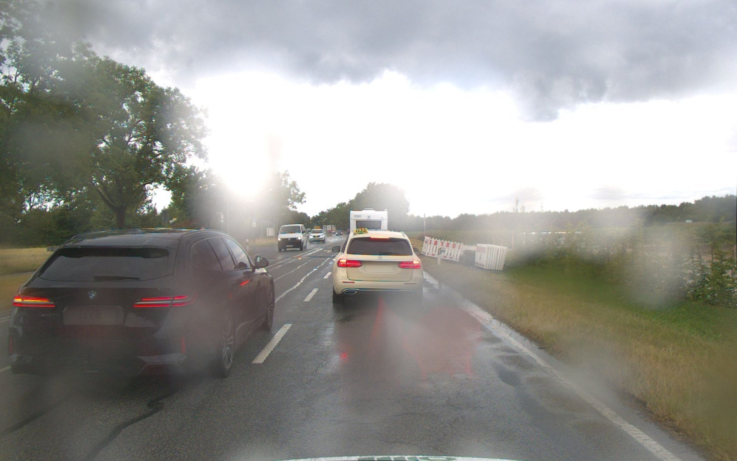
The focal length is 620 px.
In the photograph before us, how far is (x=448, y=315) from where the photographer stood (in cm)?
1137

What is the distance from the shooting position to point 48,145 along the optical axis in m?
24.1

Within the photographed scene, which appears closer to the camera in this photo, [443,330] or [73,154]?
[443,330]

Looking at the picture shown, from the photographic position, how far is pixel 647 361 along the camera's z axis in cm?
668

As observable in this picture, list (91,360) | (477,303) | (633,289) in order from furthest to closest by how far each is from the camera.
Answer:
(633,289) > (477,303) > (91,360)

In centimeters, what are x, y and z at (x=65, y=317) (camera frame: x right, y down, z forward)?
(-240, 67, 480)

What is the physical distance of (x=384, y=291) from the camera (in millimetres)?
11652

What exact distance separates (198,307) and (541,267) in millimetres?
22176

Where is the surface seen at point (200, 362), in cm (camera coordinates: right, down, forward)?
(-139, 103, 495)

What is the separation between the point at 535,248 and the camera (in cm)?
2602

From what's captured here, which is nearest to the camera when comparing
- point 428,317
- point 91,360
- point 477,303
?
point 91,360

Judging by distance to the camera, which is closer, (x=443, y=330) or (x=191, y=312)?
(x=191, y=312)

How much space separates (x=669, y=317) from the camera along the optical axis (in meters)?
12.6

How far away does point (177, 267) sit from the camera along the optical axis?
4.94 meters

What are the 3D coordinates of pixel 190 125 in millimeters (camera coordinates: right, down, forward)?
(-12348, -6467, 41548)

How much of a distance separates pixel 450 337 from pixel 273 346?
2.56 m

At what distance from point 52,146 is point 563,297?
2003 centimetres

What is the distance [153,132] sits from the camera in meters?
39.4

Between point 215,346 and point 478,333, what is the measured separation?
4.63 m

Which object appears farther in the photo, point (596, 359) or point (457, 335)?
point (457, 335)

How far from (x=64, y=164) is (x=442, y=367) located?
2666cm

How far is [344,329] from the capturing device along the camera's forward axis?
9.64 meters

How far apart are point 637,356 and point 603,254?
12884mm
